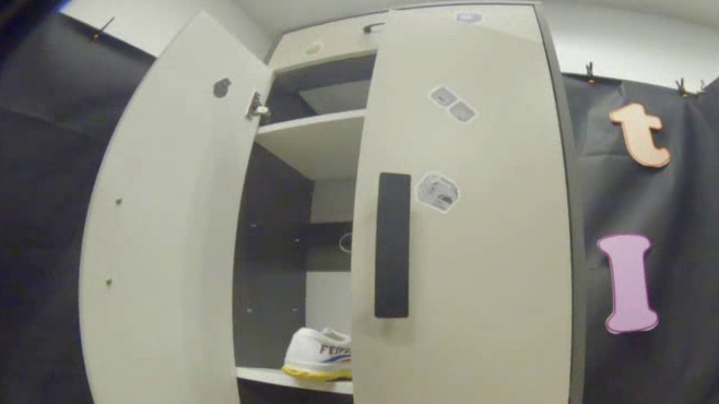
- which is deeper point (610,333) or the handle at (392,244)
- Point (610,333)
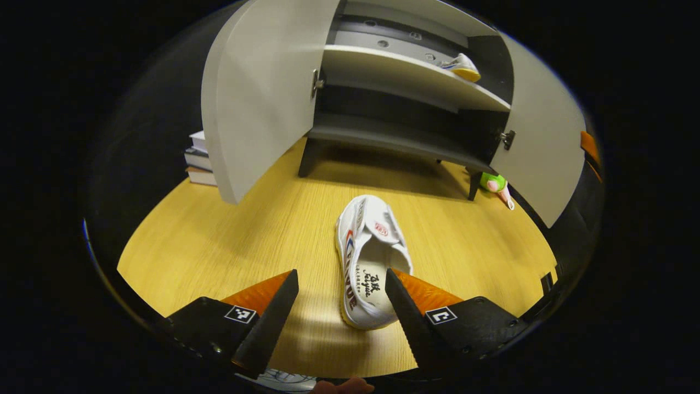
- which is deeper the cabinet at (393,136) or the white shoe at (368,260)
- The cabinet
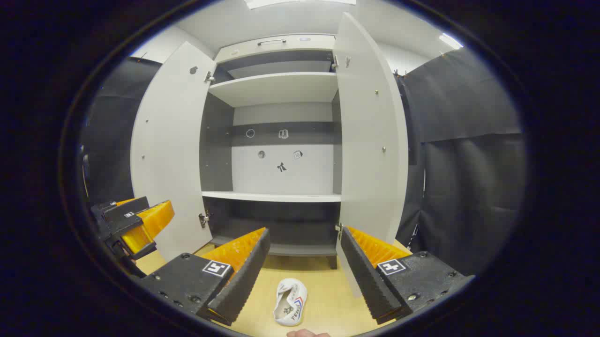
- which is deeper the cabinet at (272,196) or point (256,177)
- Point (256,177)
